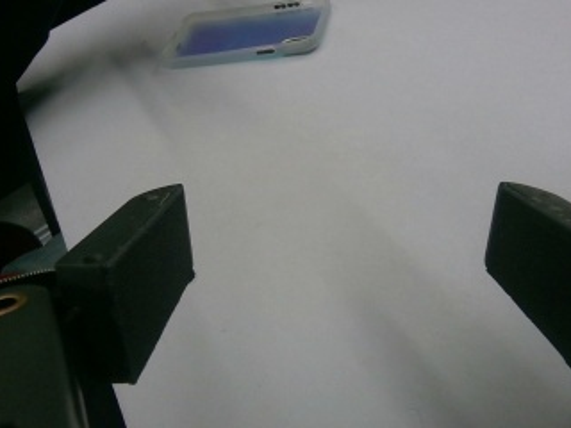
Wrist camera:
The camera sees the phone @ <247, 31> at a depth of 35 cm.
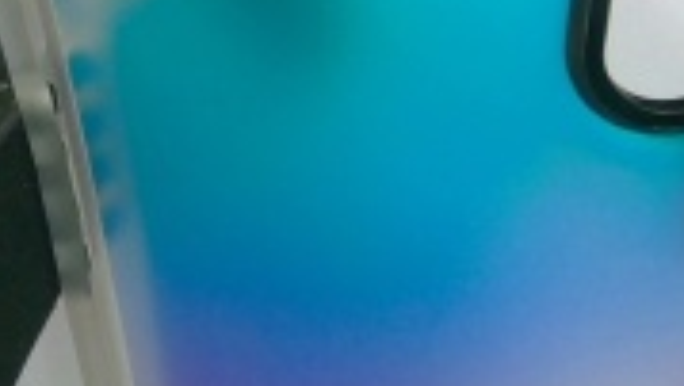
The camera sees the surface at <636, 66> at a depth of 26 cm.
